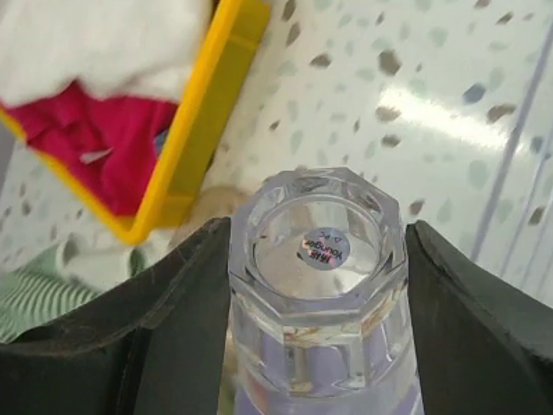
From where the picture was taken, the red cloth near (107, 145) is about 50 cm away.
